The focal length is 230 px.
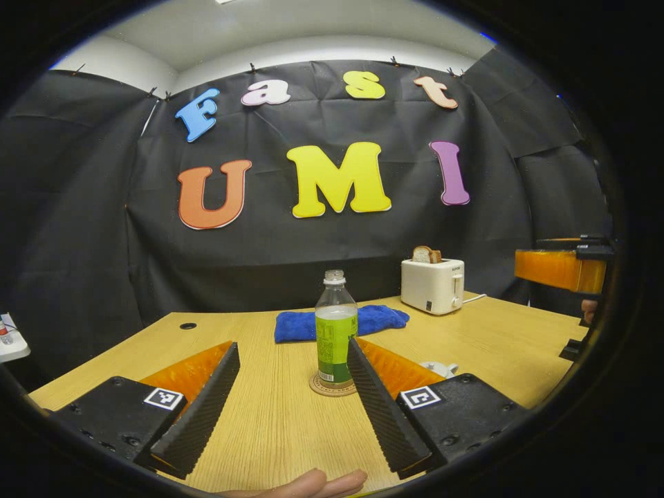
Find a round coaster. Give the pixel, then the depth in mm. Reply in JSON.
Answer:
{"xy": [326, 391], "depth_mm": 259}

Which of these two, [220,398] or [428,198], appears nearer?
[220,398]

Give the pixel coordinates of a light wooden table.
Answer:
[279,429]

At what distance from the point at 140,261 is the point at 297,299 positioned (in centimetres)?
59.9

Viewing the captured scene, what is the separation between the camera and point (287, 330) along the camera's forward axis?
0.486 meters

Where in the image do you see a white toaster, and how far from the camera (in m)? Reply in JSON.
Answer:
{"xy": [433, 285], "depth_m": 0.548}

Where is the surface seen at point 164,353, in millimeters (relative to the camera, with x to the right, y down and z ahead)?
(-341, 257, 312)

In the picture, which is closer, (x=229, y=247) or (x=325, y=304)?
(x=325, y=304)

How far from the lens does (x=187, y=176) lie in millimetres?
619

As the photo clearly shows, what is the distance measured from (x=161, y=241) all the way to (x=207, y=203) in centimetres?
22.6

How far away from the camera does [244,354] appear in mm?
370

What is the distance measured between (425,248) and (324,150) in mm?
489

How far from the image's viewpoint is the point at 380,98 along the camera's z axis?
0.704 metres

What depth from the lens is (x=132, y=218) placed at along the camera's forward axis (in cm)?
54.7

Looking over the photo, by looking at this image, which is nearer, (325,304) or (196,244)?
(325,304)

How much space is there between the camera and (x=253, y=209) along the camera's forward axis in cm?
64.6

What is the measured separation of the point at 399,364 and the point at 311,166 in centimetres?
69.1

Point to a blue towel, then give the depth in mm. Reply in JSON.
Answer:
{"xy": [303, 325], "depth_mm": 503}

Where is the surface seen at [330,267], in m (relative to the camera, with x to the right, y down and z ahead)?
(-0.002, 0.065, 0.685)

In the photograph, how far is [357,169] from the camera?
27.40 inches

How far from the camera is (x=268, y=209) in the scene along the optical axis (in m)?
0.654

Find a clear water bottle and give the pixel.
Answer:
(335, 327)
